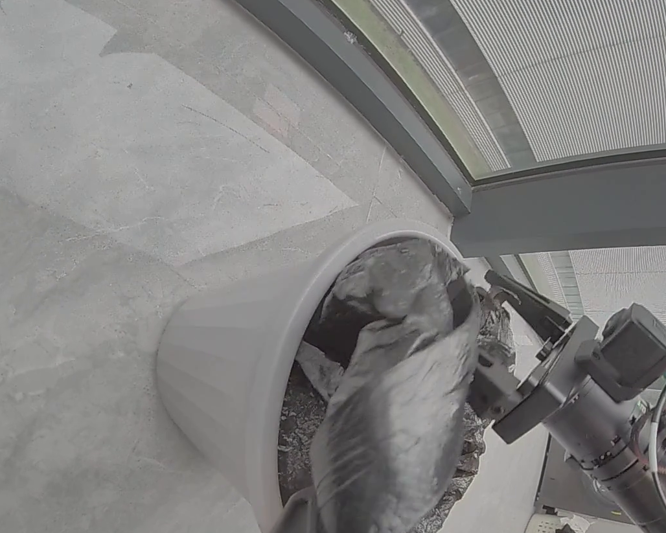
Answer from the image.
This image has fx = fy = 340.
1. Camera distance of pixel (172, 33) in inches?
13.0 inches
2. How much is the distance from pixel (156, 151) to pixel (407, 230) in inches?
11.1 inches
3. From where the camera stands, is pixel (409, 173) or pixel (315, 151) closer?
Pixel (315, 151)
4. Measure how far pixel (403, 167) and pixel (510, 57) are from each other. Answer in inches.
10.6 inches
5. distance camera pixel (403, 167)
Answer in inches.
24.8 inches
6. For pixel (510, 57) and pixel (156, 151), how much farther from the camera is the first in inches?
5.8 inches
